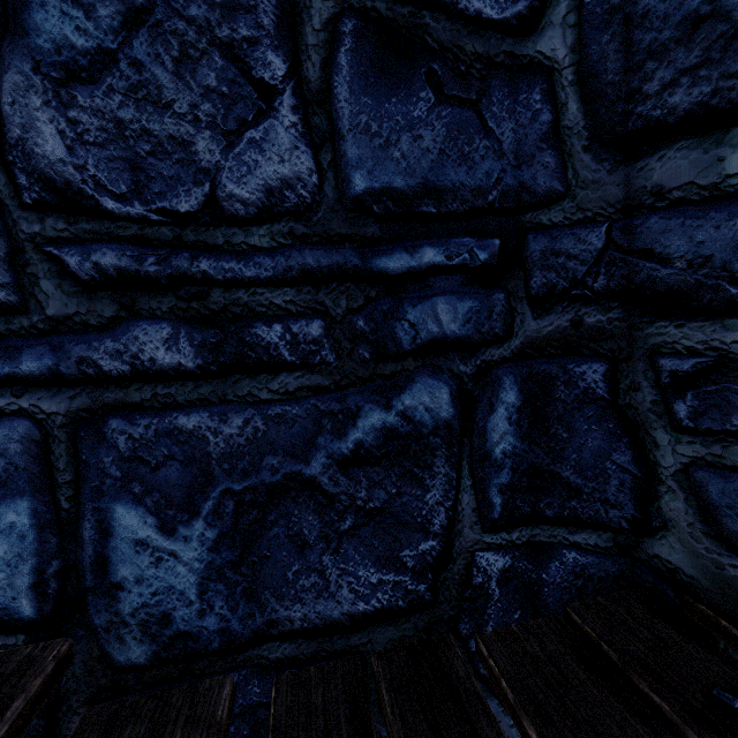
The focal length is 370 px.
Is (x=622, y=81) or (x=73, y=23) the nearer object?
(x=73, y=23)

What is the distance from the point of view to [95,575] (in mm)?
1044

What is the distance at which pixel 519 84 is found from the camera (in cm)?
113

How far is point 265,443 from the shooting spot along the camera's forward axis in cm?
110

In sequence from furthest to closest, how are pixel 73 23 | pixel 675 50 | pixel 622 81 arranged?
pixel 622 81 > pixel 675 50 > pixel 73 23

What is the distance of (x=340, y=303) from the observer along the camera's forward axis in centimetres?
110

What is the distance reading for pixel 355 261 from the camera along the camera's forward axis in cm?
109

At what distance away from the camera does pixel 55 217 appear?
0.95 metres

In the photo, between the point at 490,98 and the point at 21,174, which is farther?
the point at 490,98

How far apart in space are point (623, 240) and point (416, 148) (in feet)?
2.25

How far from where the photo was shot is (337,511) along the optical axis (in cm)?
116

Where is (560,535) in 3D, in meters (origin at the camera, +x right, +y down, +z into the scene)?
(0.66, 0.58, 1.27)

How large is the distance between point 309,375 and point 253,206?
498 millimetres

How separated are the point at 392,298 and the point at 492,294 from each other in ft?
1.09

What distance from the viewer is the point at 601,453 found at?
1.21 meters

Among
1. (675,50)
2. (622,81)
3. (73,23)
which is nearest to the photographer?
(73,23)

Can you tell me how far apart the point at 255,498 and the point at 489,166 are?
1241mm

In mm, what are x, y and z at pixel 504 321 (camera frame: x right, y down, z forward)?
(440, -155, 1198)

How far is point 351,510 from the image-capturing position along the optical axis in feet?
3.82

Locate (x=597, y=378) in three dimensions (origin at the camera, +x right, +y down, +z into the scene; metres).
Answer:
(0.74, 0.03, 1.19)

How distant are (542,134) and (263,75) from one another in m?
0.83

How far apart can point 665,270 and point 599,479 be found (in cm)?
67

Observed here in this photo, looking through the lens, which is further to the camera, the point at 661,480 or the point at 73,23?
the point at 661,480
